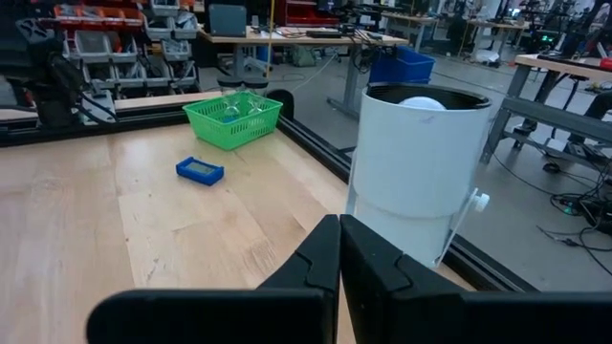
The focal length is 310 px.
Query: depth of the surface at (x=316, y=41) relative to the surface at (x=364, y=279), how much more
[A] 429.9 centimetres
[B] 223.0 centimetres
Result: B
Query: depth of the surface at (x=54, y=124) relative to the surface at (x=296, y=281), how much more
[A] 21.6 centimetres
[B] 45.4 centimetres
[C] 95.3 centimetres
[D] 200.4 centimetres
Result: B
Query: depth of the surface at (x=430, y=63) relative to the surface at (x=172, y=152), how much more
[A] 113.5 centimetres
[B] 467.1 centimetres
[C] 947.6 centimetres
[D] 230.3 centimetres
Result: D
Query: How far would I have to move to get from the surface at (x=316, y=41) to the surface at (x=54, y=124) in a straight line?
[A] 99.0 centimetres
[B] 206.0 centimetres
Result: B
